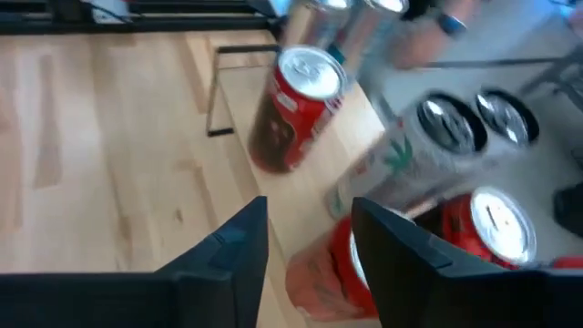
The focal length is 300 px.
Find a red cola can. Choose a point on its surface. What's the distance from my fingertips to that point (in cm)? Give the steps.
Where the fingertips would meet: pixel (318, 212), depth ≈ 10.9 cm
Red cola can: pixel (301, 103), depth ≈ 22.1 cm
Ahead = object depth - fingertip depth = 22.1 - 10.9 = 11.2 cm
Right of the fingertips ≈ -0.2 cm
Down from the fingertips ≈ -6.2 cm
Distance = √(ahead² + right² + down²) = √(11.2² + (-0.2)² + (-6.2)²) = 12.8 cm
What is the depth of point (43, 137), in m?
0.411
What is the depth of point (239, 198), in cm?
45.0
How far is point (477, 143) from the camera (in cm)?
19.5
